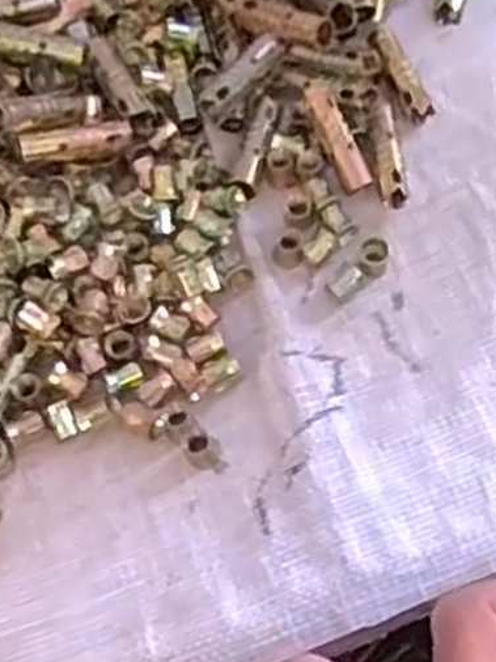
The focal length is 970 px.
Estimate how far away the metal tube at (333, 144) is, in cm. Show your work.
Edges: (309, 81), (361, 189)
Physical span ≈ 4.4 cm
Span in pixels = √((361 − 309)² + (189 − 81)²) = 120 px
Distance from the camera = focal length × physical span ÷ span in pixels = 970 × 4.4 ÷ 120 = 35.6 cm
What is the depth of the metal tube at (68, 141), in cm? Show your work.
Edges: (19, 152), (133, 136)
Physical span ≈ 4.1 cm
Span in pixels = √((133 − 19)² + (152 − 136)²) = 115 px
Distance from the camera = focal length × physical span ÷ span in pixels = 970 × 4.1 ÷ 115 = 34.6 cm
